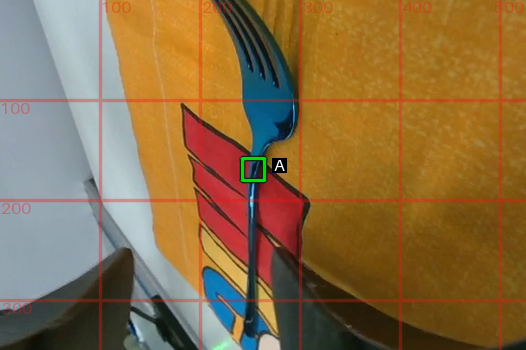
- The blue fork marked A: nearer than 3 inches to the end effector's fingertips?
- yes
